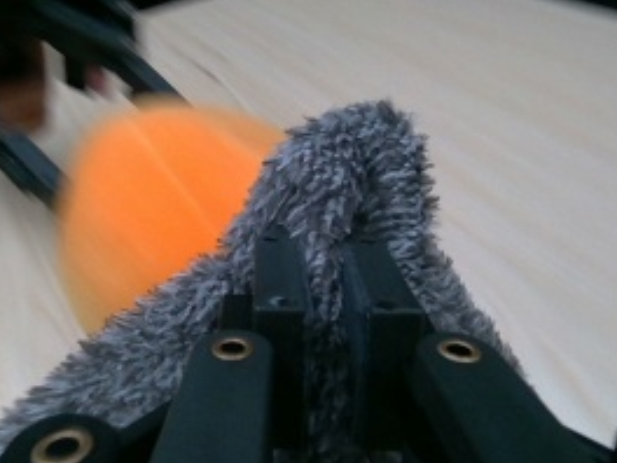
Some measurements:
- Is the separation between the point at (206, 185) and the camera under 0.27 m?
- Yes
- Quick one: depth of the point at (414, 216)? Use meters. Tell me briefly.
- Looks like 0.118 m.
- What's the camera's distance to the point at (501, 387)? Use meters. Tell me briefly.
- Around 0.064 m.
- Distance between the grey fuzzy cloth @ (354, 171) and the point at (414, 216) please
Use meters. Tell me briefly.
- Best guess: 0.017 m.
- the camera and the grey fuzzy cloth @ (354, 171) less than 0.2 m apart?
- Yes
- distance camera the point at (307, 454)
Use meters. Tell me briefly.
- It's about 0.083 m away.
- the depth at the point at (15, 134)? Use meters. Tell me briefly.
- About 0.189 m.
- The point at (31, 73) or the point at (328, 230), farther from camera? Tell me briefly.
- I think the point at (31, 73).
